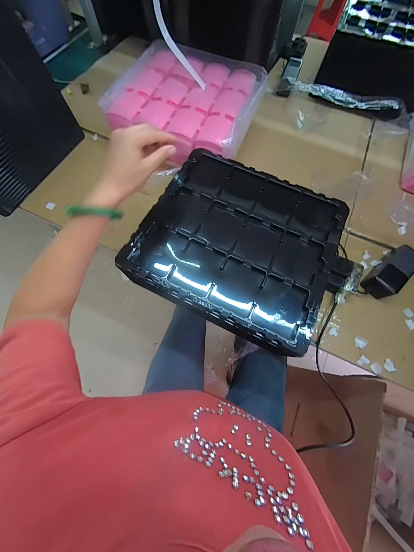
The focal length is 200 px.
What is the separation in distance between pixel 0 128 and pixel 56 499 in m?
0.669

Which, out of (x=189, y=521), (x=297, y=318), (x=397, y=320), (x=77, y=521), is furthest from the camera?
(x=397, y=320)

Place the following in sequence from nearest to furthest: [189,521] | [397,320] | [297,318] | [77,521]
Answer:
[77,521], [189,521], [297,318], [397,320]

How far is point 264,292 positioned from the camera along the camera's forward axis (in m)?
0.371

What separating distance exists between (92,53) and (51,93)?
52.7 centimetres

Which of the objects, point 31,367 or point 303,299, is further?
point 303,299

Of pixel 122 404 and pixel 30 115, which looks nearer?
pixel 122 404

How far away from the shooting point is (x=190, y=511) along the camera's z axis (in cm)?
17.1

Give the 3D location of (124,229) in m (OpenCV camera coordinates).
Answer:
(-0.225, -0.126, 0.544)

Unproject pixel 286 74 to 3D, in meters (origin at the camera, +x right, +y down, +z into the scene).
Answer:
(0.265, -0.668, 0.662)

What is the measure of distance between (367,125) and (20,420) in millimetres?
1041

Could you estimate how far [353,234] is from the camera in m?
0.520

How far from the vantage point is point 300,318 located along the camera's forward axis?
348mm

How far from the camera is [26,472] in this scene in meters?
0.144

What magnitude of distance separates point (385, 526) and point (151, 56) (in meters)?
1.550

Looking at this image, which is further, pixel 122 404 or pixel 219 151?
pixel 219 151

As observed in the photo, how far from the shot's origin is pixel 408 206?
0.527 metres

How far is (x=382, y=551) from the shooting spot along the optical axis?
56.8 cm

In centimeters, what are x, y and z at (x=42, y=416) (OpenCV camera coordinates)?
(-14.9, 12.7, 18.1)

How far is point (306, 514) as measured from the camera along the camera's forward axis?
0.684 ft

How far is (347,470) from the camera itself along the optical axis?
0.447m

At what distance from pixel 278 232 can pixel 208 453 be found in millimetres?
377

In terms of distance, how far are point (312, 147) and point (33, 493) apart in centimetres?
83.6
